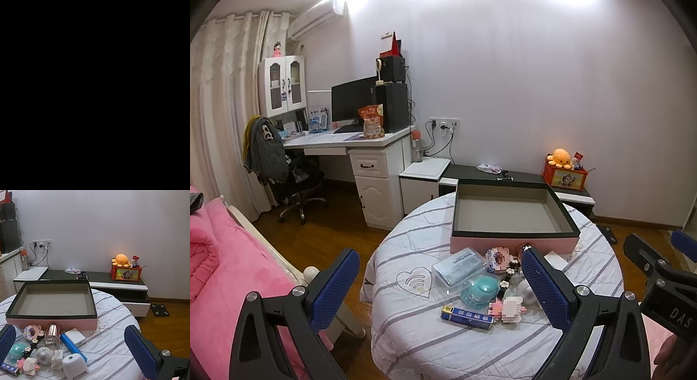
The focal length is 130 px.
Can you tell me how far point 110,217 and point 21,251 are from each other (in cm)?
111.8

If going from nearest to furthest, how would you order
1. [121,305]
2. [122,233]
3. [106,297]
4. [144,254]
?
[121,305], [106,297], [122,233], [144,254]

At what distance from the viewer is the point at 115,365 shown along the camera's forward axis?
10.88 inches

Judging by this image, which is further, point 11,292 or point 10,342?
point 11,292

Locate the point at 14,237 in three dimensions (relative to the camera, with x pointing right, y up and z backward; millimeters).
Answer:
(-906, 574, -1216)

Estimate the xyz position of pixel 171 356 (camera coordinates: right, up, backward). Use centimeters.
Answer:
(5.4, -4.5, -6.6)

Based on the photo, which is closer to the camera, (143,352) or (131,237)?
(143,352)

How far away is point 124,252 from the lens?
4.987 feet

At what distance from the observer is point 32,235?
138.1 cm

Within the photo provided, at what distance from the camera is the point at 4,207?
0.946 meters

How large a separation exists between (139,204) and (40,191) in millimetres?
1164

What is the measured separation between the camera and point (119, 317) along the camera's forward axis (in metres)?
0.438

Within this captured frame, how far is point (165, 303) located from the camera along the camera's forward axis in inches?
71.43

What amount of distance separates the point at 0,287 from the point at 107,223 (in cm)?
138.1

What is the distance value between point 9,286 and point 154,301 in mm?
1951

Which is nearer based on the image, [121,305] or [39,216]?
[121,305]

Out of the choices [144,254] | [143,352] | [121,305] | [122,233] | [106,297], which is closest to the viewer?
[143,352]

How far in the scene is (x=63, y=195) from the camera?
1.190 meters

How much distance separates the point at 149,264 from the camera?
159.2cm

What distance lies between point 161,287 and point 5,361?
1.941 m

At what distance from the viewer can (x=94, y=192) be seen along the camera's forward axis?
1191 millimetres

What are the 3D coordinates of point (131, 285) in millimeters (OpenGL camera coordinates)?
(392, 2, -1370)

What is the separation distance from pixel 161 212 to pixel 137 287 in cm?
99.8
